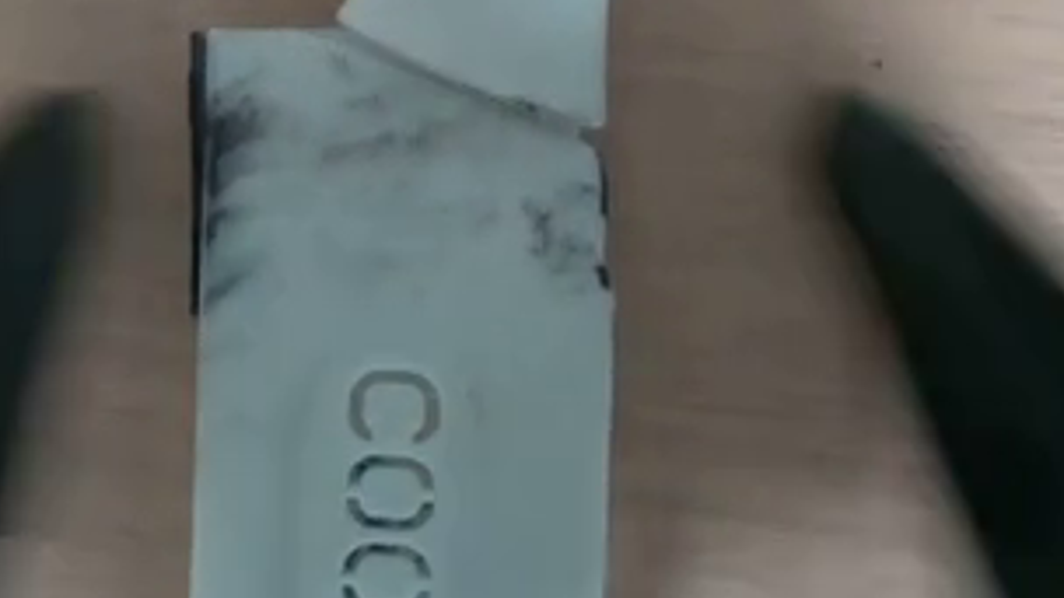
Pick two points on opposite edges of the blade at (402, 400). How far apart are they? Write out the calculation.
Real span ~ 4.4 cm
Edges: (197, 399), (610, 403)
Apparent span = sqrt((610 - 197)**2 + (403 - 399)**2) = 413 px
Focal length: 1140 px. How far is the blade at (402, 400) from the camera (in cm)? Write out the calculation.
Depth = focal length * real span / apparent span = 1140 * 4.4 / 413 = 12.1 cm
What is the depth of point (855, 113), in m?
0.131
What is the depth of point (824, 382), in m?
0.132
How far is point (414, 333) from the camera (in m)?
0.120
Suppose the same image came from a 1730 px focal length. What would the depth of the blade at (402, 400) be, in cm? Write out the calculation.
Depth = focal length * real span / apparent span = 1730 * 4.4 / 413 = 18.4 cm
